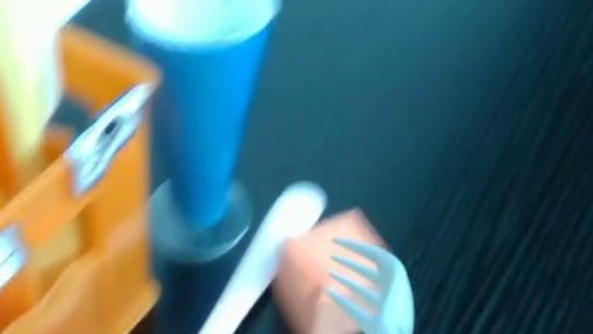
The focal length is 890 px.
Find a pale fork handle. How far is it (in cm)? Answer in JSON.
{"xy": [295, 211], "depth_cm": 51.4}
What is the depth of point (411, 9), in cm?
64.8
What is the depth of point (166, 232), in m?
0.513
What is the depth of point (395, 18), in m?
0.641
